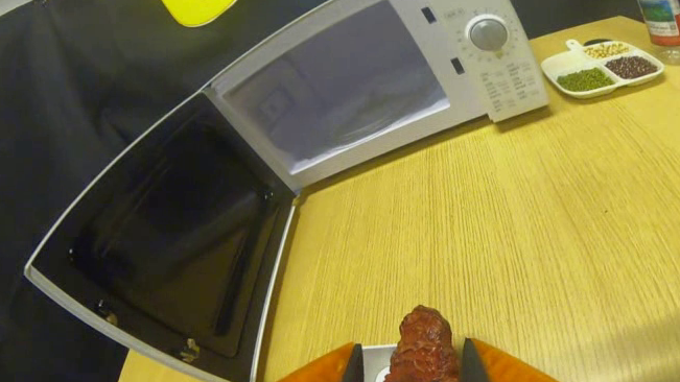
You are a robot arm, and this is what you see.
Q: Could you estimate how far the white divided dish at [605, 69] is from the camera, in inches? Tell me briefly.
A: Close to 12.1 in.
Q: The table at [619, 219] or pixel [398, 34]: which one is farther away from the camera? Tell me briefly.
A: Pixel [398, 34], it's more distant.
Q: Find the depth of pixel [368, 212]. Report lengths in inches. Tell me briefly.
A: It's about 15.8 in away.
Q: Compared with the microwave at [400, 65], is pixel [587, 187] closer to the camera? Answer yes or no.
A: yes
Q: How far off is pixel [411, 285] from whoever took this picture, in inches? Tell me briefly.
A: That's 11.1 in.
